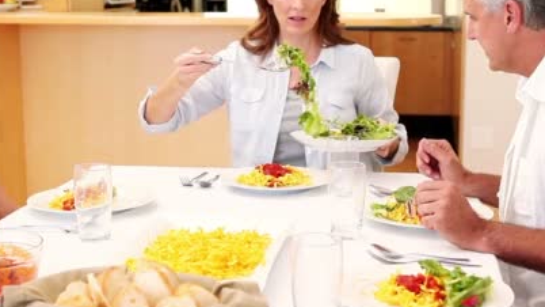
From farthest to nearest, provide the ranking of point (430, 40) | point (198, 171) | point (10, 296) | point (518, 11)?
point (430, 40) > point (198, 171) > point (518, 11) > point (10, 296)

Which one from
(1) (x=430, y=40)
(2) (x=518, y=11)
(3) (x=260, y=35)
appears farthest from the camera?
(1) (x=430, y=40)

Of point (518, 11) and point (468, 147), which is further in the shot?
point (468, 147)

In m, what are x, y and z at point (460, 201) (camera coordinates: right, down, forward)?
(0.35, 0.09, 1.66)

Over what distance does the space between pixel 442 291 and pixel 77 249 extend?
697 millimetres

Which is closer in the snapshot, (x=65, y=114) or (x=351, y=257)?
(x=351, y=257)

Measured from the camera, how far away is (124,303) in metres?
1.17

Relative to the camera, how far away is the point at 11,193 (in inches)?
176

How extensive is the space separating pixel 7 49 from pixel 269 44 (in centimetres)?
197

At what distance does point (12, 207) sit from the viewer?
8.13ft

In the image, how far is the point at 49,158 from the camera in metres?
4.54

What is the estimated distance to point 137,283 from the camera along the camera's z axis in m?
1.21

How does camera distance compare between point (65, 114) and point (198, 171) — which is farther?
point (65, 114)

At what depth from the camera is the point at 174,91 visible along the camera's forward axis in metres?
2.49

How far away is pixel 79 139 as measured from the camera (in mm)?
4490

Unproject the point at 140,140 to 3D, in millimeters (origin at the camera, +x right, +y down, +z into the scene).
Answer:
(-664, -65, 4469)

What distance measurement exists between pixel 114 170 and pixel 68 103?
2180mm

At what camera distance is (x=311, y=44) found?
9.16 ft

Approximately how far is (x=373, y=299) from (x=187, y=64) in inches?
44.2

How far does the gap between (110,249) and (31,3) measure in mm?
4090

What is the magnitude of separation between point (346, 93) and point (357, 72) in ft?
0.25

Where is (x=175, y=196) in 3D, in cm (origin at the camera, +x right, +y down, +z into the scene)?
(-23, 10, 208)

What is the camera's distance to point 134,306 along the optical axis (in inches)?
45.8
